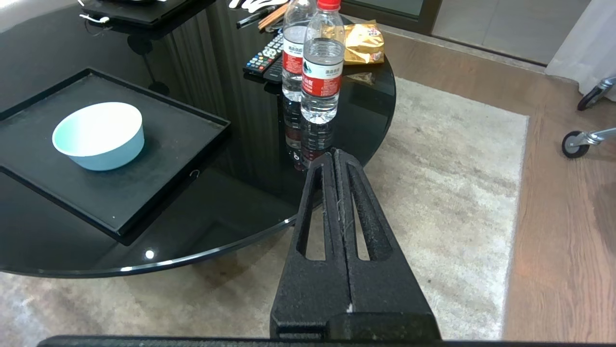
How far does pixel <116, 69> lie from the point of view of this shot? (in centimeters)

67.6 cm

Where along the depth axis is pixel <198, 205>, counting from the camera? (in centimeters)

45.0 cm

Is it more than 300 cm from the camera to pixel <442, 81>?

No

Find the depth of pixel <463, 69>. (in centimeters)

154.3 cm

